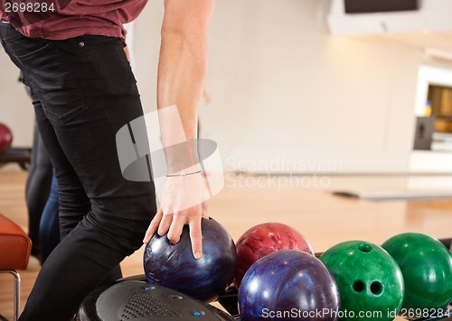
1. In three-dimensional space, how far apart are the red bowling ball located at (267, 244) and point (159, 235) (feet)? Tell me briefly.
roughly 1.1 feet
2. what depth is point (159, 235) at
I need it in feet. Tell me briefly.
The camera is 6.4 feet from point (159, 235).
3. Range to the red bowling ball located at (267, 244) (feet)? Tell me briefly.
Estimated at 7.1 feet.
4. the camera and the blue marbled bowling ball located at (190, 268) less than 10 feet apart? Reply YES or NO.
YES
